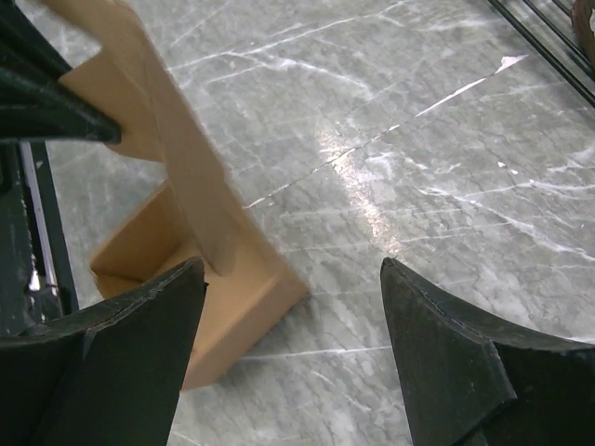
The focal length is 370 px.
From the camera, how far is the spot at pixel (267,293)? 21.8 centimetres.
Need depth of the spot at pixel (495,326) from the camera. Maybe 7.9 centimetres.
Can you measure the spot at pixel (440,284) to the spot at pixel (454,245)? That's roughly 3.0 centimetres.
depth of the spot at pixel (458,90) 29.3 centimetres or so.
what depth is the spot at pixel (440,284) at I'd say 25.5 centimetres.
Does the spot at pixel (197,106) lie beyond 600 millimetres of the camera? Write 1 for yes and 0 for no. 0
